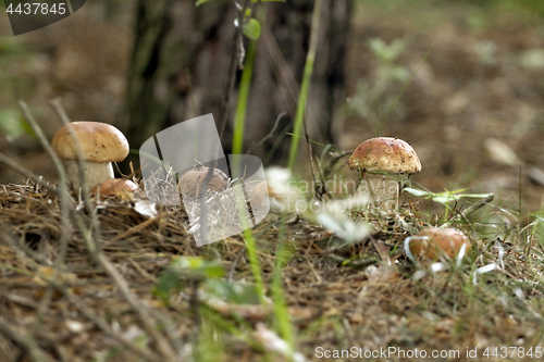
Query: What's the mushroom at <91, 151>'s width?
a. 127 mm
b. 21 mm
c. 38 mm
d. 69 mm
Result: d
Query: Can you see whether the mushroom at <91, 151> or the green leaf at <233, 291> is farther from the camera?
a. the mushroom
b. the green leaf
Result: a
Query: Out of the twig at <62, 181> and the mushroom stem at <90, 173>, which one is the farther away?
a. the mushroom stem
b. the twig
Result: a
